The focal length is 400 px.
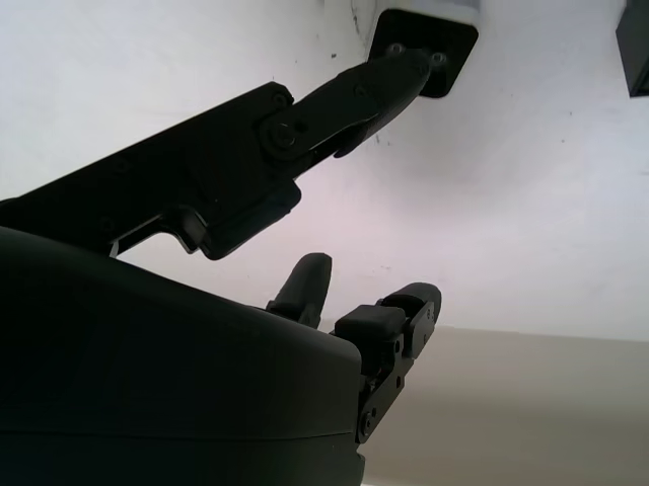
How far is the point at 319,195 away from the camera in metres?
0.32

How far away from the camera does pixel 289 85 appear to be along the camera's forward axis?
215 mm

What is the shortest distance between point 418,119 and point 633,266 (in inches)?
9.74

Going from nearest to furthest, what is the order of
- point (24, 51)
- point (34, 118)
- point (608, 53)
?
1. point (608, 53)
2. point (24, 51)
3. point (34, 118)

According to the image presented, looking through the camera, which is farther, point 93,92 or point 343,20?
point 93,92

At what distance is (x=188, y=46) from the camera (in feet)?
0.66

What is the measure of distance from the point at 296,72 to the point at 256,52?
22 millimetres

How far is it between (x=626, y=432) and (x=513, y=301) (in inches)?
17.03

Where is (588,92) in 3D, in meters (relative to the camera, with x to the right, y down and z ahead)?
(0.123, -0.073, 0.189)

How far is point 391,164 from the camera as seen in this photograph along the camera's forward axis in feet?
0.87

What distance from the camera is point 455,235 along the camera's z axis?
13.42 inches

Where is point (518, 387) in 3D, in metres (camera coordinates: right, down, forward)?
(0.322, 0.248, 0.686)

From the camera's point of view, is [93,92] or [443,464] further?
[443,464]

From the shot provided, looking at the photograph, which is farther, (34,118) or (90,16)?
(34,118)

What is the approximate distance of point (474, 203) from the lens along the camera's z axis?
292 mm

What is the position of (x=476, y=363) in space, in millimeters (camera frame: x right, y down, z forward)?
(241, 202, 670)

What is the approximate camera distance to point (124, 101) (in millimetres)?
244

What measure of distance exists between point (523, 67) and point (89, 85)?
0.24m

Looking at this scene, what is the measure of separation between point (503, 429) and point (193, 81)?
2.534 feet

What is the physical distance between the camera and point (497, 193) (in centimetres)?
27.7

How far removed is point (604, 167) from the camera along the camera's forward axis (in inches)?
9.15

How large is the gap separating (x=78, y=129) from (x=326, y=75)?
0.19 metres

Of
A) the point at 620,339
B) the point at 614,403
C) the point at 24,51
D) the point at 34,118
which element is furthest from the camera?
the point at 614,403
